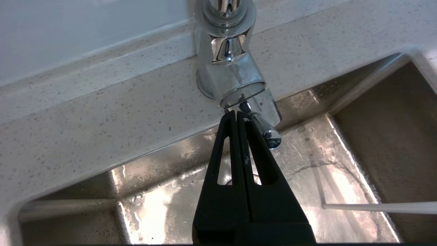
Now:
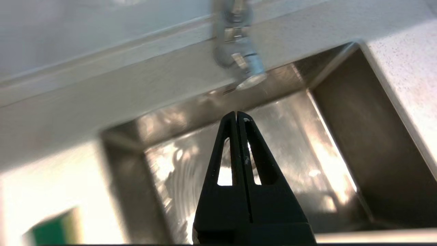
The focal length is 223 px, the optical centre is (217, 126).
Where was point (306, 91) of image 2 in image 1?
[325, 116]
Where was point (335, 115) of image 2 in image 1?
[369, 150]
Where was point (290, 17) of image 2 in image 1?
[309, 21]
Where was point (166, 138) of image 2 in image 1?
[144, 187]
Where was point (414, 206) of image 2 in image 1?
out of view
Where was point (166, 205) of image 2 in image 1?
out of view
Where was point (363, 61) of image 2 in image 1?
[422, 81]
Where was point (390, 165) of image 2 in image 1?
out of view
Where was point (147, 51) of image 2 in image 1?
[94, 79]
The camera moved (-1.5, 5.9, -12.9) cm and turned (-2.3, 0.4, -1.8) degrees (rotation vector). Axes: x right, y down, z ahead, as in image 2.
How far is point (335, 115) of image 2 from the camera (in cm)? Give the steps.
Match in image 1: (369, 150)
Lens distortion: small
Without the rotation = (369, 150) rotated by (2.3, -0.4, 1.8) degrees = (365, 146)
Parallax in y = 146 − 115 = 31 px
Pixels from centre = 146 − 126 = 20 px
Depth = (focal length × move down − pixels from centre × move ahead) ÷ parallax = (223 × 5.9 − 20 × (-12.9)) ÷ 31 = (1315.7 − (-258)) ÷ 31 = 1573.7 ÷ 31 = 50.8 cm
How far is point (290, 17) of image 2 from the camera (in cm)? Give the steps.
Match in image 1: (309, 21)
Lens distortion: small
Without the rotation = (309, 21) rotated by (2.3, -0.4, 1.8) degrees = (312, 13)
Parallax in x = 312 − 290 = 22 px
Pixels from centre = 312 − 217 = 95 px
Depth = (focal length × move right − pixels from centre × move ahead) ÷ parallax = (223 × (-1.5) − 95 × (-12.9)) ÷ 22 = (-334.5 − (-1225.5)) ÷ 22 = 891 ÷ 22 = 40.5 cm
